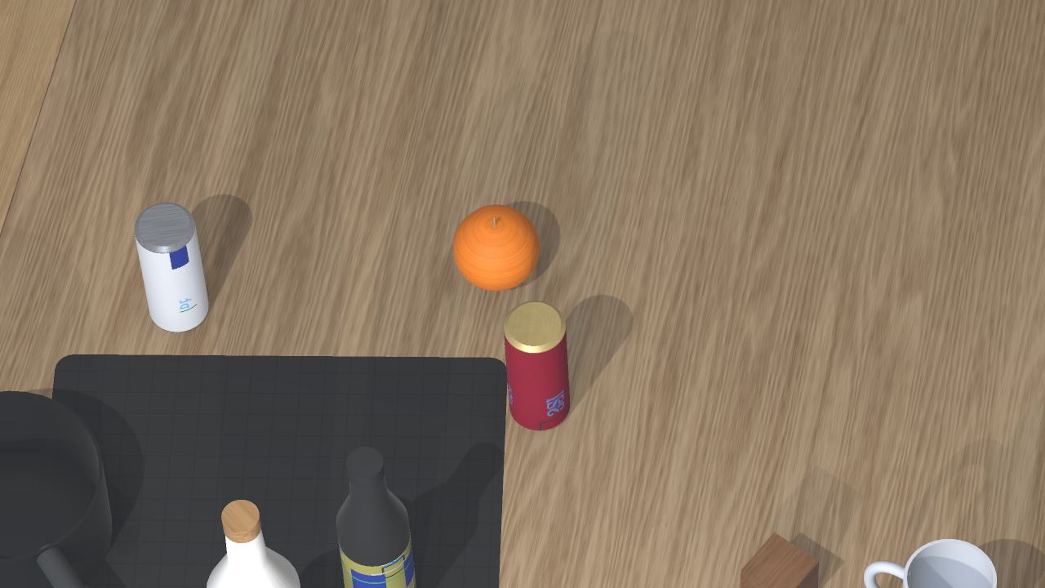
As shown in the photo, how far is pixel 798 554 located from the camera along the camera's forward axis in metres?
3.836

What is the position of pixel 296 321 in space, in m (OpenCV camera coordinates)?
(-0.200, 0.024, 4.041)

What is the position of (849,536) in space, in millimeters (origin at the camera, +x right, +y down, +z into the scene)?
(280, 208, 3897)

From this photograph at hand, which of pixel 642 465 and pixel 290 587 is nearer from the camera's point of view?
pixel 290 587

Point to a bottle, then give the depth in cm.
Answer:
(373,528), 373.1 cm

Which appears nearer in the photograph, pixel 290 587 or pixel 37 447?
pixel 290 587

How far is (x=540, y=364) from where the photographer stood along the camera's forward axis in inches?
152.53

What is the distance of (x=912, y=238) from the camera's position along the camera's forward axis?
13.338ft

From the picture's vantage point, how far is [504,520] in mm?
3919

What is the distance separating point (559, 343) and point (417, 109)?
38.8cm

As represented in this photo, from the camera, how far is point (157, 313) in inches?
158.19

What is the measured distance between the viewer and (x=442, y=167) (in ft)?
13.541

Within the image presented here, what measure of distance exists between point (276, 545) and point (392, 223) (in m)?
0.346

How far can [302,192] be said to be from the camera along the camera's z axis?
4.118 metres

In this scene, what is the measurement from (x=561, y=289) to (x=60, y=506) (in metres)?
0.486

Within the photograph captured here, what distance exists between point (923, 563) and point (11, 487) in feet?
2.608

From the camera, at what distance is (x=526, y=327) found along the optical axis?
3868 millimetres
